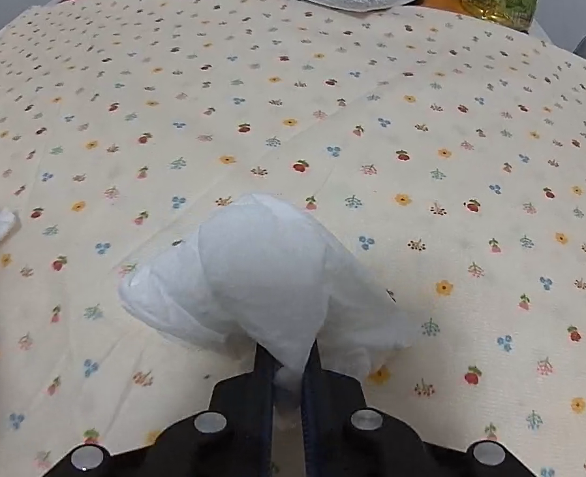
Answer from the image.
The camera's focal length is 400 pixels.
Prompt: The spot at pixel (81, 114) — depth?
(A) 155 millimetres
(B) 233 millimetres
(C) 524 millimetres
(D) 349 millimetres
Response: (B)

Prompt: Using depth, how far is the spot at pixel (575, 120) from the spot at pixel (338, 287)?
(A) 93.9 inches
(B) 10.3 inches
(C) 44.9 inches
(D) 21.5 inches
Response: (B)

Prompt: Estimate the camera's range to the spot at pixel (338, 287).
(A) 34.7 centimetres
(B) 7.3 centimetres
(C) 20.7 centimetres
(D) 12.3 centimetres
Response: (D)

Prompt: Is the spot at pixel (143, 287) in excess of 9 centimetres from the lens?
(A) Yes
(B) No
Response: (A)

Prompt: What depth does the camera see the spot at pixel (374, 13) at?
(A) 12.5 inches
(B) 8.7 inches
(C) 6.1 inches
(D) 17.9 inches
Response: (A)

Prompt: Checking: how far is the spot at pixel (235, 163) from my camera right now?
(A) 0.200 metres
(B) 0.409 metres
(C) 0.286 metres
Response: (A)

